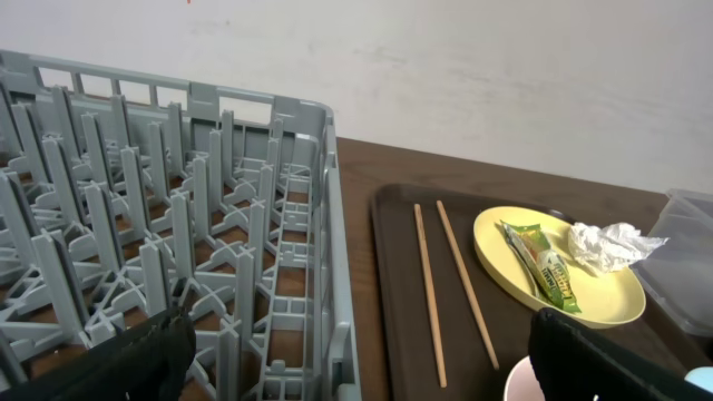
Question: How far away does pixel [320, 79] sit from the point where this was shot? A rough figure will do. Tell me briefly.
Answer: Depth: 0.56 meters.

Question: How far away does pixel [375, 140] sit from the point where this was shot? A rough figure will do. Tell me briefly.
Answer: Depth: 0.62 meters.

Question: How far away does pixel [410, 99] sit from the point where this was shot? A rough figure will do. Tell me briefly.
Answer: Depth: 0.58 meters.

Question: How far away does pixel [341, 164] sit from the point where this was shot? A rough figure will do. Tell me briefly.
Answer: Depth: 0.53 meters.

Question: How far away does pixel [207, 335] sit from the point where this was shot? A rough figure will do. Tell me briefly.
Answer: Depth: 0.25 meters.

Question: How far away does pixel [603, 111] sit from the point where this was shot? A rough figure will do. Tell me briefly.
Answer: Depth: 0.60 meters.

